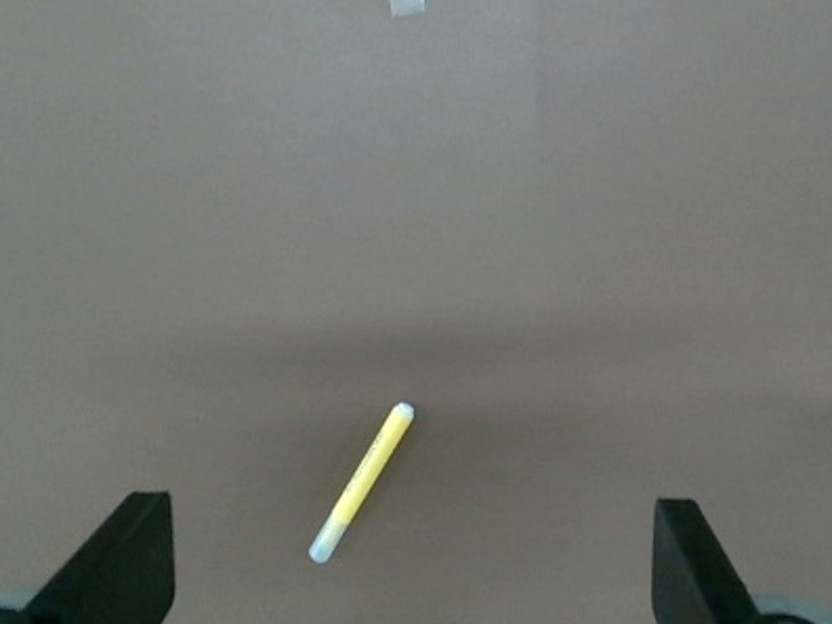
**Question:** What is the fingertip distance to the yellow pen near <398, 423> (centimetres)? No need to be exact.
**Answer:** 43 centimetres.

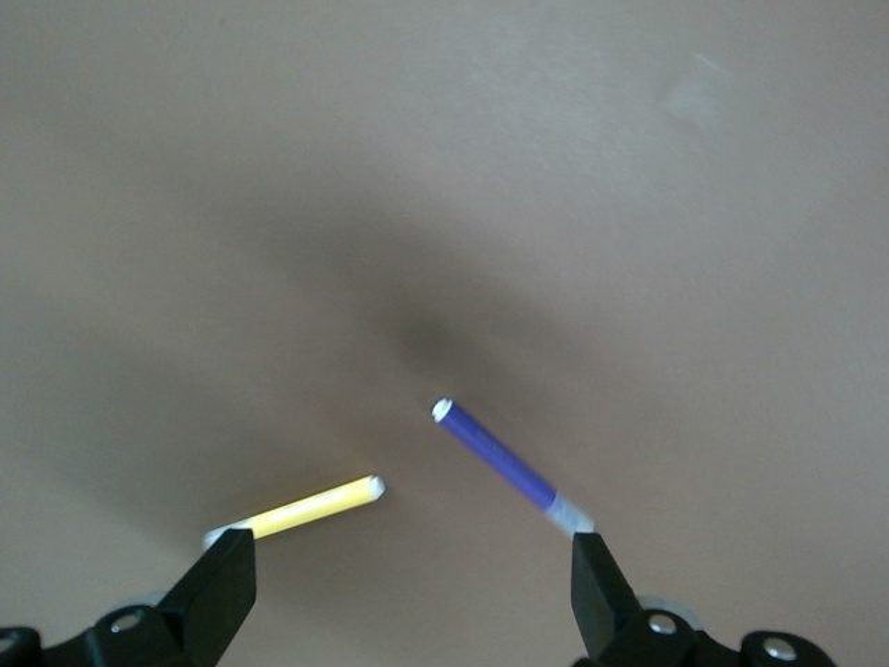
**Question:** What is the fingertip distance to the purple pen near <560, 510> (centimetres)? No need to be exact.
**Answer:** 21 centimetres.

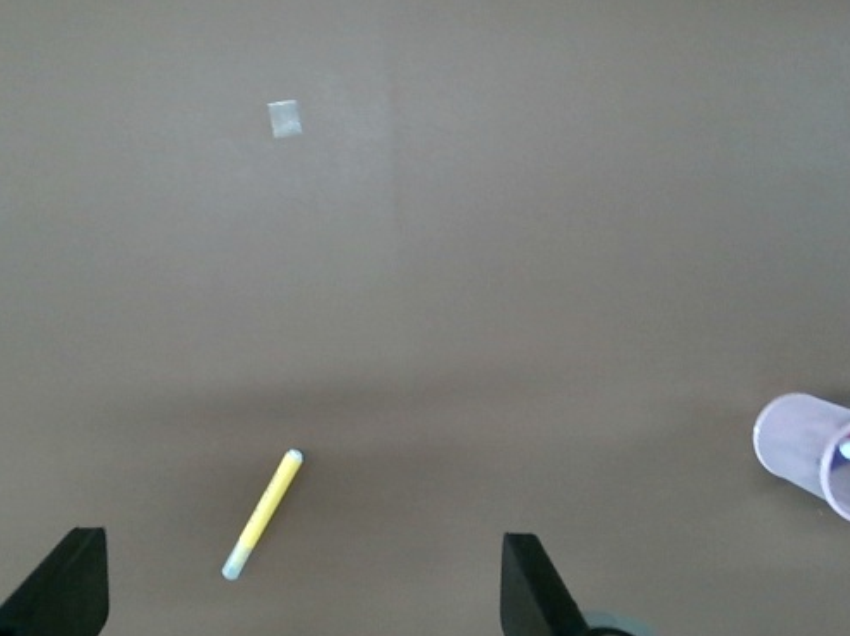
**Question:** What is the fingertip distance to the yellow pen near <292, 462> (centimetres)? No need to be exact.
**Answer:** 44 centimetres.

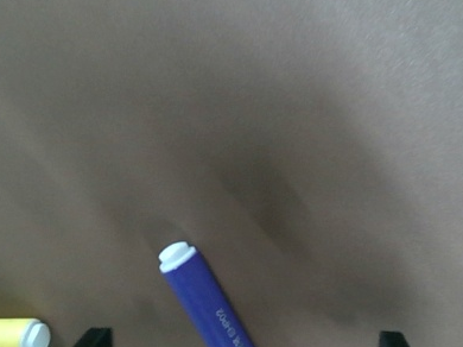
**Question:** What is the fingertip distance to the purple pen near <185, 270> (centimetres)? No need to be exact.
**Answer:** 3 centimetres.

